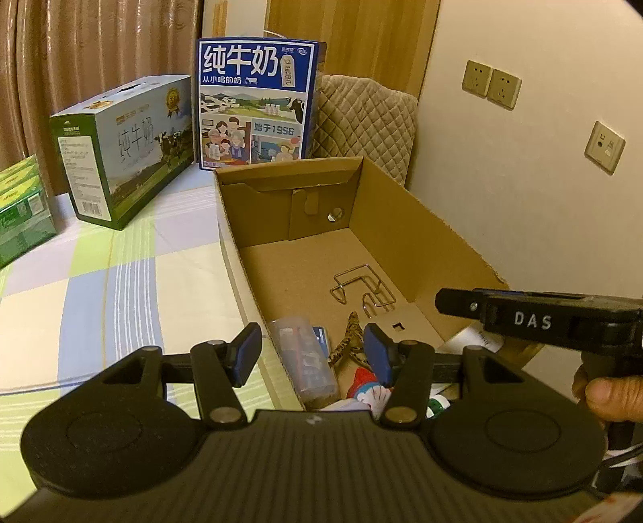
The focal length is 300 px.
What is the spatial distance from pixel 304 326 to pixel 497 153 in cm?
68.4

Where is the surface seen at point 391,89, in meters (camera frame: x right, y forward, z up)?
(0.213, 0.720, 0.459)

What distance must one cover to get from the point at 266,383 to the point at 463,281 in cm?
22.5

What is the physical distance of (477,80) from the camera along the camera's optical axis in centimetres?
60.4

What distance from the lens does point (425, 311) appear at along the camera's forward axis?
355 mm

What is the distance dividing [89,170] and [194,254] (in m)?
0.219

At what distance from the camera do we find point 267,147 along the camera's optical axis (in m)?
0.535

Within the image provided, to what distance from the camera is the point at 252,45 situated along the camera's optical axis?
1.346 ft

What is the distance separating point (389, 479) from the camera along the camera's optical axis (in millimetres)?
41

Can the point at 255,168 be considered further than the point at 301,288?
No

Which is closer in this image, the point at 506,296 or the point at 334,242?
the point at 506,296

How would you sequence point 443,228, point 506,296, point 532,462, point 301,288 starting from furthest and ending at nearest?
1. point 301,288
2. point 443,228
3. point 506,296
4. point 532,462

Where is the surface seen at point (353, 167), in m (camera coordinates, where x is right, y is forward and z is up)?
(0.055, 0.405, 0.123)

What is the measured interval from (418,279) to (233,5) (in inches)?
33.28

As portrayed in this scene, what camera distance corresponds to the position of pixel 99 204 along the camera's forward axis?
389 mm

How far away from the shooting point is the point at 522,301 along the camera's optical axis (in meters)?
0.115

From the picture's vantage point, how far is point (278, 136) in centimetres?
51.7

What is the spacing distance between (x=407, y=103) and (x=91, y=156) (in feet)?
2.415

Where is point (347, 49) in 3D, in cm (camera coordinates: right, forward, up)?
(8.0, 58.7, 48.9)

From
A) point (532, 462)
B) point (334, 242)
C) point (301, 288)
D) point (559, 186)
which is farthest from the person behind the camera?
point (559, 186)

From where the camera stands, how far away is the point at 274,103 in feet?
1.567

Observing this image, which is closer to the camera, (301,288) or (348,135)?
(301,288)
